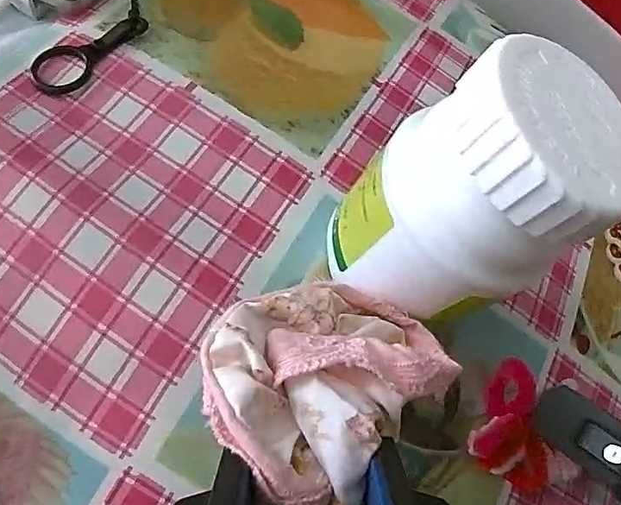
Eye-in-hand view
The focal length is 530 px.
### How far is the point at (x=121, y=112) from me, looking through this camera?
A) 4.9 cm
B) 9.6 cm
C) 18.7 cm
C) 18.7 cm

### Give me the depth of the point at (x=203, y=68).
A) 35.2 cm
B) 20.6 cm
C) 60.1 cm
B) 20.6 cm

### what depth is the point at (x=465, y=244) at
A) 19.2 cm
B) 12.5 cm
B) 12.5 cm

